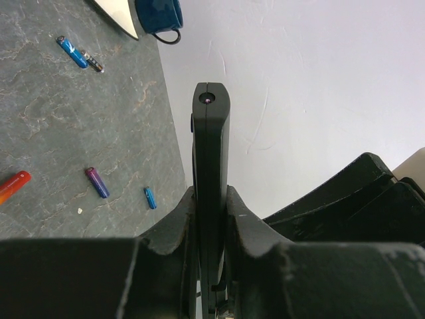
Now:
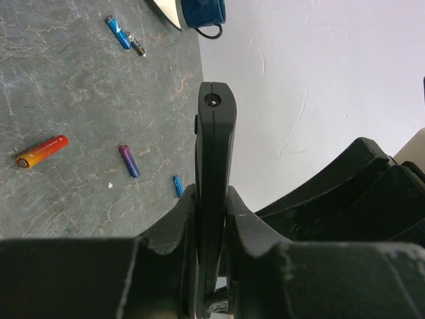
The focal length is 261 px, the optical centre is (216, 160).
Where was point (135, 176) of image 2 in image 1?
[105, 196]
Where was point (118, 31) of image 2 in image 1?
[72, 51]
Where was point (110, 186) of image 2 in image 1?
[80, 211]
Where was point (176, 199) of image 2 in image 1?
[149, 209]
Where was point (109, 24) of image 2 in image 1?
[62, 45]
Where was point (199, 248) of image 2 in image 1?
on the gripper
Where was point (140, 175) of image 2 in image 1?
[110, 195]
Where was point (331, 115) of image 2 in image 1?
[292, 111]
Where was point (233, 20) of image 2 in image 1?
[191, 23]
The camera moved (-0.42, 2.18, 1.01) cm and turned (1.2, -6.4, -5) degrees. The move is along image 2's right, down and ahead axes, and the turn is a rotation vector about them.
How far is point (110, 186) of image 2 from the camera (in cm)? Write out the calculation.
Match in image 1: (80, 211)
Lens distortion: small
Without the rotation = (80, 211) rotated by (-1.2, 6.4, 5) degrees = (111, 204)
Shift in y = 204 − 186 = 18 px
Pixels from centre = 204 − 160 = 44 px
Depth = (focal length × move down − pixels from centre × move ahead) ÷ shift = (261 × 2.18 − 44 × 1.01) ÷ 18 = (568.98 − 44.44) ÷ 18 = 524.54 ÷ 18 = 29.1 cm
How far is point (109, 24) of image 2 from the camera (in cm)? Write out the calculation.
Match in image 1: (62, 45)
Lens distortion: small
Without the rotation = (62, 45) rotated by (-1.2, 6.4, 5) degrees = (110, 47)
Shift in y = 47 − 24 = 23 px
Pixels from centre = 47 − 160 = -113 px
Depth = (focal length × move down − pixels from centre × move ahead) ÷ shift = (261 × 2.18 − (-113) × 1.01) ÷ 23 = (568.98 − (-114.13)) ÷ 23 = 683.11 ÷ 23 = 29.7 cm
